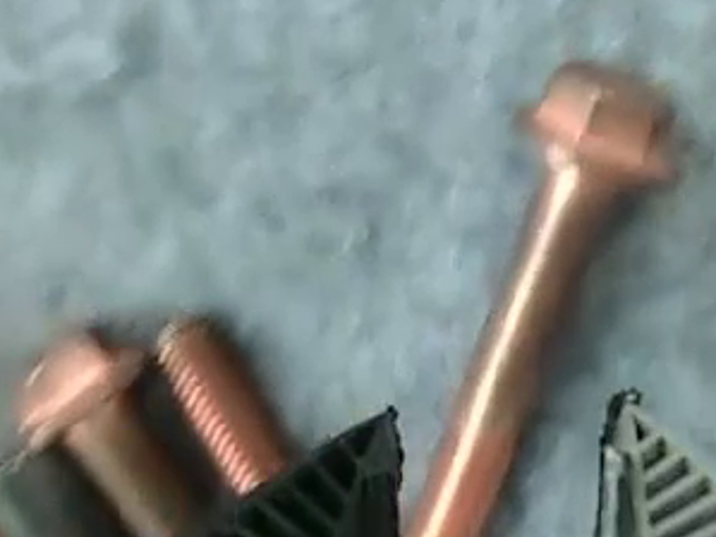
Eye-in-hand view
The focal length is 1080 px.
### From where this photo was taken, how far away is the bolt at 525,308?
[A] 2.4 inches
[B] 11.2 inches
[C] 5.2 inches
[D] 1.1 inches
C

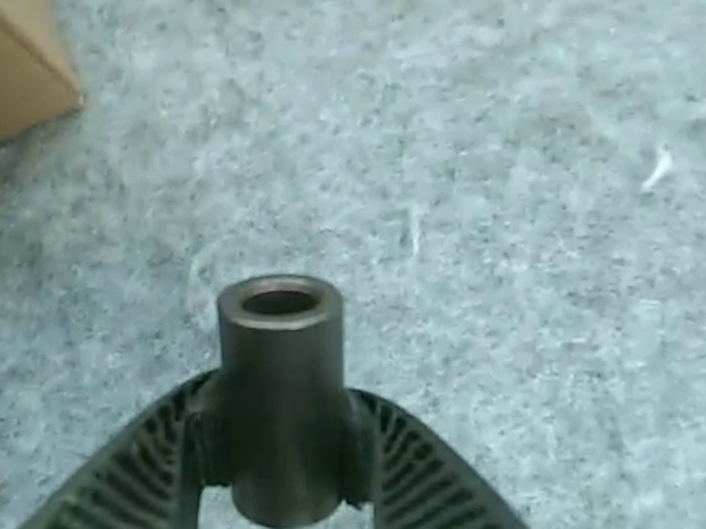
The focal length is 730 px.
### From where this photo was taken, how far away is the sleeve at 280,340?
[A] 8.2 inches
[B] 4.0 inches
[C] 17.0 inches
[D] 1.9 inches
B

